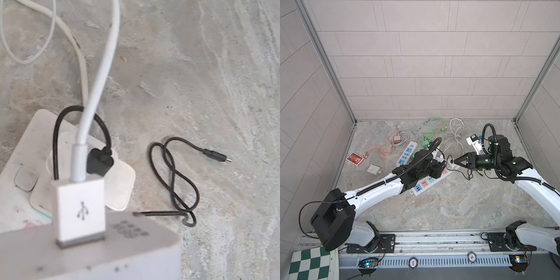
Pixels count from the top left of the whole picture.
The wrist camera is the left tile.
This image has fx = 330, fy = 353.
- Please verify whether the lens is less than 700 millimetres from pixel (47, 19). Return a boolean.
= true
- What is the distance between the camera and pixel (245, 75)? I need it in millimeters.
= 434
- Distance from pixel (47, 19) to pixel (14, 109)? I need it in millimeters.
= 111
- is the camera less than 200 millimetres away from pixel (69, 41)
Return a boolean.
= false
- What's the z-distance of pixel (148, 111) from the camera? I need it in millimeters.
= 343
